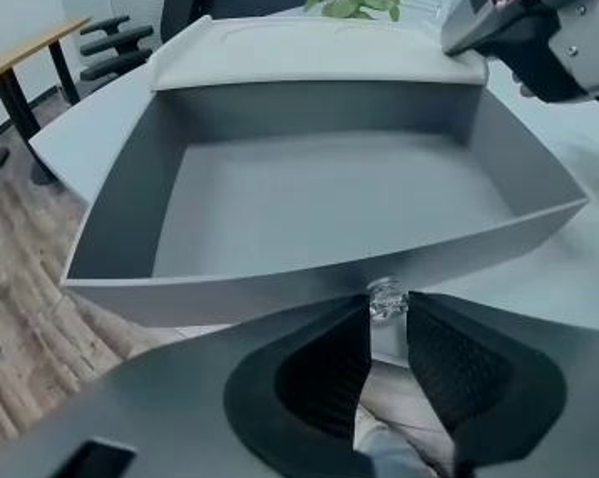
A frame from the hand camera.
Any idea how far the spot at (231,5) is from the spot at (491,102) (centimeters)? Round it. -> ~102 centimeters
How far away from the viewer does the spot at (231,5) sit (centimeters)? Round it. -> ~70 centimeters
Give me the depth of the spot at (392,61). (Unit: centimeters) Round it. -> ~14 centimeters
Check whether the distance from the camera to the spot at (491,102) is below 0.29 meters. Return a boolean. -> true
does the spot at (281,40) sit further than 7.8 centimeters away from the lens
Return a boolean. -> true
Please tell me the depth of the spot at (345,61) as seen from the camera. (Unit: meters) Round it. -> ~0.14 meters
